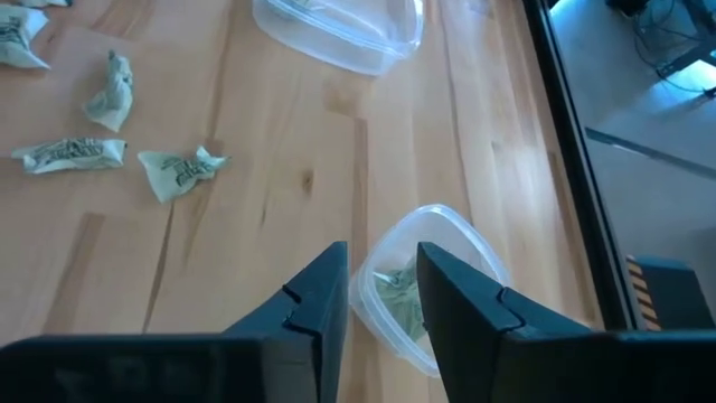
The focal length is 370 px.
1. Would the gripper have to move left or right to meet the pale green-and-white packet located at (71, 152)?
left
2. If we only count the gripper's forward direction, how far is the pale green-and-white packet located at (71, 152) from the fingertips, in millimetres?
105 millimetres
